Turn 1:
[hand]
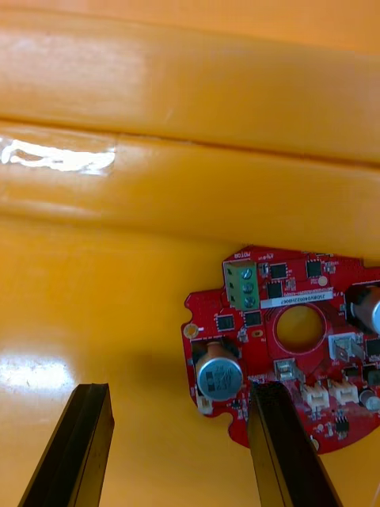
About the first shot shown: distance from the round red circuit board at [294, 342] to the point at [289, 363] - 9 mm
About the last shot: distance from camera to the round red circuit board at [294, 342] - 125 mm
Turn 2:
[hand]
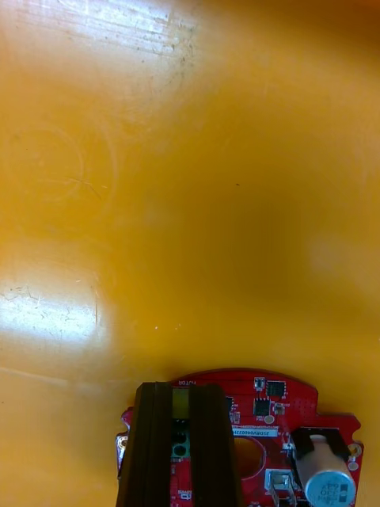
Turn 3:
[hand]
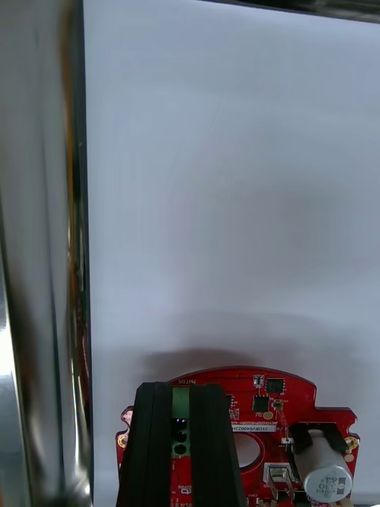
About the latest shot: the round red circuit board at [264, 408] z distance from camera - 115 mm
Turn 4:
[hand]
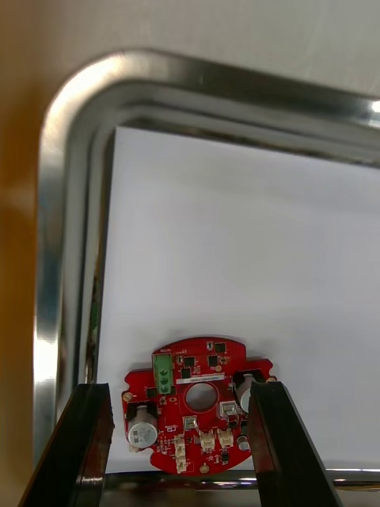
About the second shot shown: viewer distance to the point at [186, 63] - 74 mm
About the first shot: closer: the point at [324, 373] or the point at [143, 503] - the point at [324, 373]
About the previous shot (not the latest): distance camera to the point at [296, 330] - 123 mm
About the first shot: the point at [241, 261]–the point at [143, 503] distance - 134 mm
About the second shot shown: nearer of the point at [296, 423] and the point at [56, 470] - the point at [296, 423]
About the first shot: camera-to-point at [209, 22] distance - 100 mm
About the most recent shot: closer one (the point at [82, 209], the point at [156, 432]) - the point at [82, 209]
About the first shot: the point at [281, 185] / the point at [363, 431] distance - 127 mm
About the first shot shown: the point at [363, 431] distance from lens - 125 mm
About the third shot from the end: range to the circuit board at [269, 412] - 108 mm
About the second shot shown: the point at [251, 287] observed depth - 96 mm
